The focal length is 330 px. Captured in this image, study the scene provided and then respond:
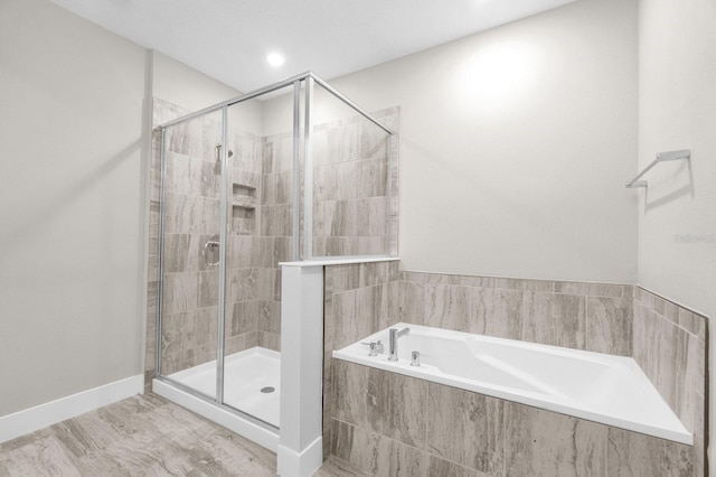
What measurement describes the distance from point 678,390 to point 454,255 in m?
1.33

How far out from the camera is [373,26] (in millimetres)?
2240

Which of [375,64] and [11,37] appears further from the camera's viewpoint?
[375,64]

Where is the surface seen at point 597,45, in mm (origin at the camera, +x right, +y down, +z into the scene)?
(1417, -1139, 1923)

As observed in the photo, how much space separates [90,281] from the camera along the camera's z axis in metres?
2.22

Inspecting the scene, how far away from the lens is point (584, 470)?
1182mm

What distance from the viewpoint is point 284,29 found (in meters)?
2.29

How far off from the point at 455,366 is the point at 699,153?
1618mm

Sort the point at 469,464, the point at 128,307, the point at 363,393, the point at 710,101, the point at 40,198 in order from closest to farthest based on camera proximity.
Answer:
the point at 710,101 → the point at 469,464 → the point at 363,393 → the point at 40,198 → the point at 128,307

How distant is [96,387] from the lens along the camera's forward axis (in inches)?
88.5

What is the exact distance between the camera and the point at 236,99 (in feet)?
7.29

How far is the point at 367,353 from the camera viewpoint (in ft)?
6.15

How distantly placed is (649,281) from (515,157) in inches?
39.7

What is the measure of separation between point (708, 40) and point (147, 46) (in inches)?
127

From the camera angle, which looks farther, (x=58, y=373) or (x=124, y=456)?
(x=58, y=373)

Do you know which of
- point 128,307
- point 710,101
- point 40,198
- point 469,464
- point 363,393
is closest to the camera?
point 710,101

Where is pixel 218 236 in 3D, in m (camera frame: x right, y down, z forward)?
(-1.00, -0.01, 2.35)

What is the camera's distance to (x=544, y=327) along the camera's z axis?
203cm

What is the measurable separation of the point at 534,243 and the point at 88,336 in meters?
3.02

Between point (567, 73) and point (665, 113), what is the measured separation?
746 millimetres

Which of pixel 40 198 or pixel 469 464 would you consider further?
pixel 40 198

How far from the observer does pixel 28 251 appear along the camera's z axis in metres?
1.94

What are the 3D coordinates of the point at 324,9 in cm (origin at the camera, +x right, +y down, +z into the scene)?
(-21, -147, 209)
